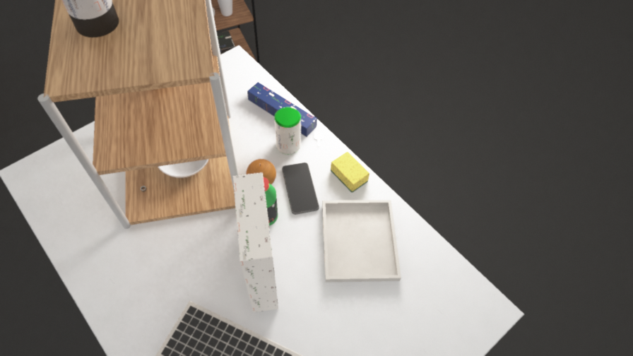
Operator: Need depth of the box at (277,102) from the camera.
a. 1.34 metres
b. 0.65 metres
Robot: a
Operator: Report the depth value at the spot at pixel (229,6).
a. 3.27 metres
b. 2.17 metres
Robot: b
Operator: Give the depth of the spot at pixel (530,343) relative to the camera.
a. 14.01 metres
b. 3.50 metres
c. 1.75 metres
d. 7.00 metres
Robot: c
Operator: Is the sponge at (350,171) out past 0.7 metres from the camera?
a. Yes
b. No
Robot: a
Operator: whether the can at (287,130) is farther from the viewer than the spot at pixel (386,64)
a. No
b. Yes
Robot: a
